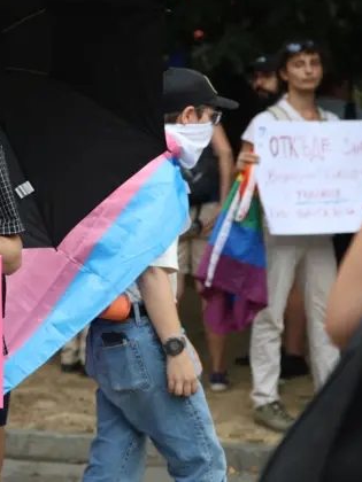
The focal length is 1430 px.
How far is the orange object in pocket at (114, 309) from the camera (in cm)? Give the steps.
Edges: (125, 293), (100, 318)
Actual span ≈ 11.9 cm
Span in the image = sqrt((125 - 100)^2 + (318 - 293)^2) = 35 px
Depth = focal length * actual span / span in the image = 1430 * 11.9 / 35 = 486.2 cm
